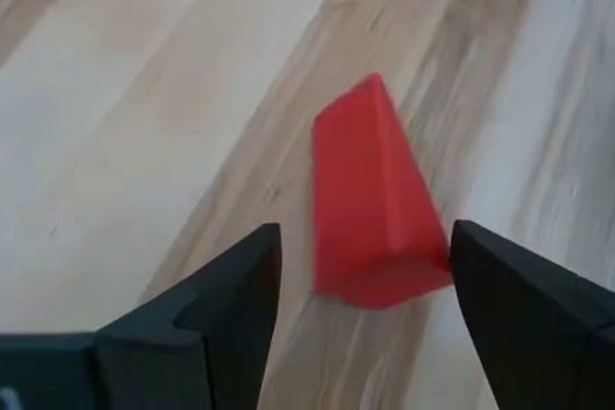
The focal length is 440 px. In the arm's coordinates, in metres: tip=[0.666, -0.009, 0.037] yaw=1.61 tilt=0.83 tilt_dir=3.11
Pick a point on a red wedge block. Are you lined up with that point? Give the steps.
Red wedge block: pixel (368, 193)
Spot straight below the gripper: (365, 243)
Error right in the picture ≈ 0.002 m
Error up in the picture ≈ 0.014 m
Picture right, in the arm's axes = (cos(yaw), sin(yaw)) = (cos(1.61), sin(1.61)) = (-0.039, 0.999)
Picture up, in the arm's axes = (-sin(yaw), cos(yaw)) = (-0.999, -0.039)
Move = error right × picture right + error up × picture up = 0.002 × (-0.039, 0.999) + 0.014 × (-0.999, -0.039) = (-0.014, 0.001) m
Target = tip + move = (0.666, -0.009) + (-0.014, 0.001) = (0.652, -0.008) m
Length of the move = √((-0.014)² + 0.001²) = 0.014 m
Lined up (within 0.02 m)? 0.014 < 0.02, so yes
